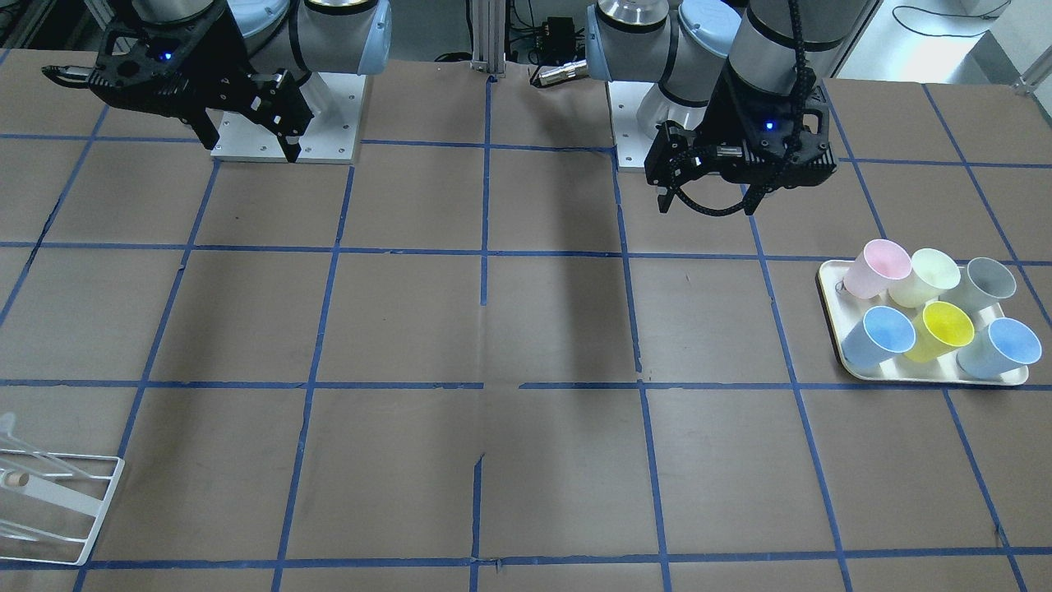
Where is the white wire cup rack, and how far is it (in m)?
(53, 506), 0.735 m
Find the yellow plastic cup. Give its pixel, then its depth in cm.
(941, 327), 89.0 cm
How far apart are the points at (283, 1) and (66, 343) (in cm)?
61.2
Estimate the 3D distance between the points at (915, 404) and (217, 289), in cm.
109.8
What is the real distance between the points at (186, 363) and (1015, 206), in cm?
147.2
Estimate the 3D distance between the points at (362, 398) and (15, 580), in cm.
45.0
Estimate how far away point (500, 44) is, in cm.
114.1
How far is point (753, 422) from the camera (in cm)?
84.4
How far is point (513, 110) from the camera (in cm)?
114.8
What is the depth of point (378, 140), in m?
1.09
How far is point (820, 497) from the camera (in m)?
0.80
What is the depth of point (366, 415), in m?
0.83
